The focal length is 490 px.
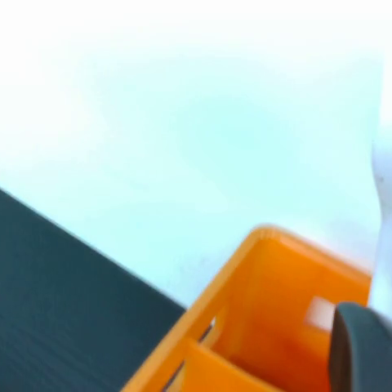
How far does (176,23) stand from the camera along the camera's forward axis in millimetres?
241

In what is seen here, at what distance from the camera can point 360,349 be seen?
91mm

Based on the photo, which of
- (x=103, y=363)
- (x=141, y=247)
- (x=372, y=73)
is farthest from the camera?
(x=141, y=247)

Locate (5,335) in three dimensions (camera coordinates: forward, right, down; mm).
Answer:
(323, -124, 91)

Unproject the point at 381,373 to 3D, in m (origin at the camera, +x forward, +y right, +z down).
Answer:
(0.083, 0.031, 0.030)

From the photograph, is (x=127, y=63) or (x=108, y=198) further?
(x=108, y=198)

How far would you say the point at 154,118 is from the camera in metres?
0.284

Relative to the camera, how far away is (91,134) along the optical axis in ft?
1.057

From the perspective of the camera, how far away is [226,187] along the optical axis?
0.281 meters

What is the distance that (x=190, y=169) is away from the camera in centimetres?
28.9

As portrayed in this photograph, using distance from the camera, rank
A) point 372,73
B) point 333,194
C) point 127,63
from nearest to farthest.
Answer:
point 372,73 → point 333,194 → point 127,63

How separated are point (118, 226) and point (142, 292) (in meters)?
0.051

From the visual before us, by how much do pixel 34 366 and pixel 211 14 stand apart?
0.766ft

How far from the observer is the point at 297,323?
26.5cm

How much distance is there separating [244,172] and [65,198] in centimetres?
16.9

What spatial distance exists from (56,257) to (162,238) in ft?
0.290

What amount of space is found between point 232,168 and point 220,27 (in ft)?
0.246

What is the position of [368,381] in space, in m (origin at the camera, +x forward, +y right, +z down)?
(0.081, 0.028, 0.030)

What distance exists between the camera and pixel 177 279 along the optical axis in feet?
1.165

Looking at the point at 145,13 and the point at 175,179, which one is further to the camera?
the point at 175,179

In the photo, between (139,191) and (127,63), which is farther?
(139,191)

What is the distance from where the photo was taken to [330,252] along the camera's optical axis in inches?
10.25

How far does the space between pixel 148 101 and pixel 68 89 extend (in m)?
0.062
